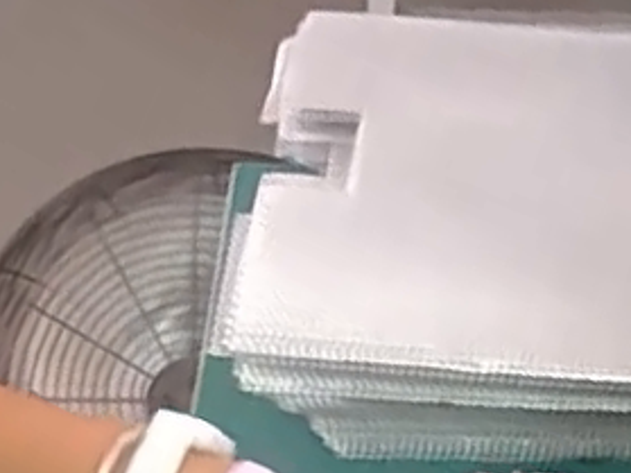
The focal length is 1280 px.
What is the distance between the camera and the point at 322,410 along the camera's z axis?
569 mm

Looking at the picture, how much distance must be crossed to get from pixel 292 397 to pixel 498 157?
0.158 metres

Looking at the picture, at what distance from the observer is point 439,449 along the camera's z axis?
22.68 inches

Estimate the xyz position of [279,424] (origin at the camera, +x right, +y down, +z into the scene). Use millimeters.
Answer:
(-16, 84, 581)

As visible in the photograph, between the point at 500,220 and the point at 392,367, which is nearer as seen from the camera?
the point at 392,367

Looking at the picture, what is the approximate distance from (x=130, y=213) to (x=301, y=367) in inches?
25.49

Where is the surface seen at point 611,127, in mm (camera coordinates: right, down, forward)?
(146, -54, 622)

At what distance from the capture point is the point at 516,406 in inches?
21.48

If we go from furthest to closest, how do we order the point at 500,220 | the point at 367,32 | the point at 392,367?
the point at 367,32
the point at 500,220
the point at 392,367

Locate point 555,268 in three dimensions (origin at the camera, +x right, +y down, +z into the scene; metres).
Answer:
(0.110, 0.015, 0.580)

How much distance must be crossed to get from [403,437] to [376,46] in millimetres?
233

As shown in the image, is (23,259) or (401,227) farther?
(23,259)

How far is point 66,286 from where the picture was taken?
3.921ft

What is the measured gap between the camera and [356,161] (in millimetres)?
632

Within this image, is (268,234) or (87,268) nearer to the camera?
(268,234)

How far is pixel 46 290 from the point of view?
3.931ft

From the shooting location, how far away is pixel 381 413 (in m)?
0.563

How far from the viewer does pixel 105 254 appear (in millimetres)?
1168

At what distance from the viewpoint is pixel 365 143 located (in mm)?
640

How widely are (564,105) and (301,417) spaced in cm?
20.7

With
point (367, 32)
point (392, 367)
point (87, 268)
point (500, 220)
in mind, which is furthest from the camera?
point (87, 268)

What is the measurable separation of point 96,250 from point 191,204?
3.70 inches

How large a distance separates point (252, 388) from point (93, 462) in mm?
121
